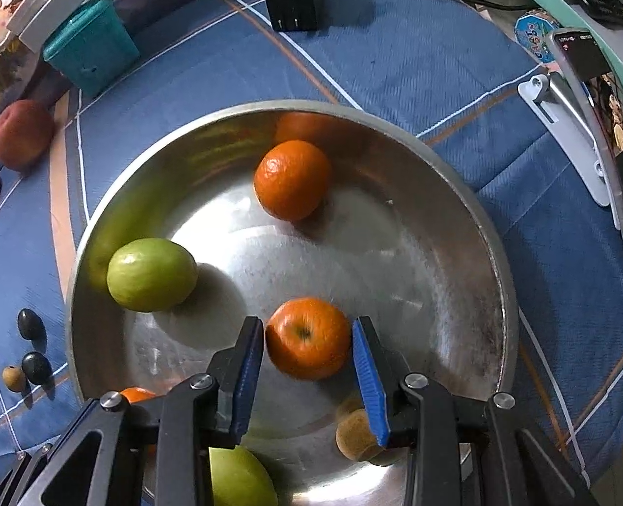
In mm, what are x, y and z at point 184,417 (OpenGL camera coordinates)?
(-32, -42, -63)

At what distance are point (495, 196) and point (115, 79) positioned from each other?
1.130ft

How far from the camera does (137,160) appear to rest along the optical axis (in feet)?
0.48

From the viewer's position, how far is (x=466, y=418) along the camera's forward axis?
0.07m

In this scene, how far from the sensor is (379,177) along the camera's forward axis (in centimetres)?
14.8

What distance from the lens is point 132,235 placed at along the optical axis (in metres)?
0.16

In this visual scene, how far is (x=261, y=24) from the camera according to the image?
0.683 feet

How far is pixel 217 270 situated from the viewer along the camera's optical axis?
0.528 ft

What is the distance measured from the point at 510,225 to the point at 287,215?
5.01 inches

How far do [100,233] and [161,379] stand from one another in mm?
93

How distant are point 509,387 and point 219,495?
0.14 metres

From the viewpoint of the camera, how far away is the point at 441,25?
0.19m

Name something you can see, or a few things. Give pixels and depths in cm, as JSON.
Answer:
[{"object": "green fruit", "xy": [240, 485], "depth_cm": 10.4}, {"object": "steel bowl", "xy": [498, 264], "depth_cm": 11.2}, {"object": "small brown fruit", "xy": [356, 439], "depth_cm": 11.5}]

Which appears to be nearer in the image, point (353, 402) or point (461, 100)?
point (353, 402)

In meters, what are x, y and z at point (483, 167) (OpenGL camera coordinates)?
(0.105, 0.052, -0.157)

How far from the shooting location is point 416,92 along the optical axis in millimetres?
173

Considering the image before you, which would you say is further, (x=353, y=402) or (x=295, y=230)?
(x=295, y=230)
